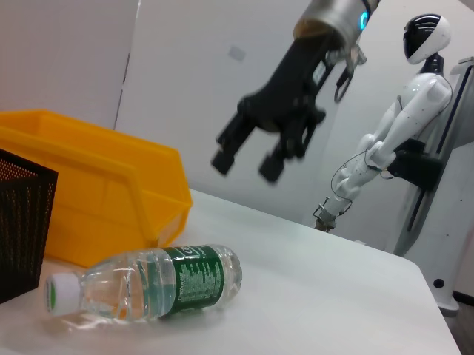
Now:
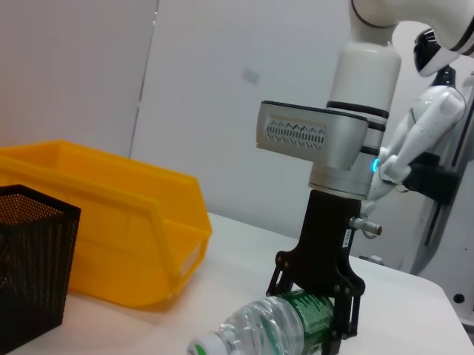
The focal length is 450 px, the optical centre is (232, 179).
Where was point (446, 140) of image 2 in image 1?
[432, 127]
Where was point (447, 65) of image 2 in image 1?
[436, 53]
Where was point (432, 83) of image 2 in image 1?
[420, 71]
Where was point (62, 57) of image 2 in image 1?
[44, 25]
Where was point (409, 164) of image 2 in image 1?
[394, 150]
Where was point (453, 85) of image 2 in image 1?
[441, 73]
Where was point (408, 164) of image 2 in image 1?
[393, 150]
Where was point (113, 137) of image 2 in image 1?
[97, 111]
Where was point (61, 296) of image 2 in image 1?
[38, 259]
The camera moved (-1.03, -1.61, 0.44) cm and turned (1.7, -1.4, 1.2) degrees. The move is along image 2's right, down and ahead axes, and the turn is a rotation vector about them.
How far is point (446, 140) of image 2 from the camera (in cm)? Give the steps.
In image 1: (432, 127)
Lens distortion: small
Corrected for the turn = (432, 127) rotated by (-1.7, 1.4, -1.2) degrees = (444, 136)
Shift in y = 136 - 140 = -4 px, too small to triangulate
Depth ≈ 195.2 cm
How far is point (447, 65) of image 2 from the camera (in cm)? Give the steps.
In image 1: (436, 53)
Lens distortion: small
Corrected for the turn = (436, 53) rotated by (-1.7, 1.4, -1.2) degrees = (445, 62)
Shift in y = 62 - 65 = -3 px, too small to triangulate
Depth ≈ 196.4 cm
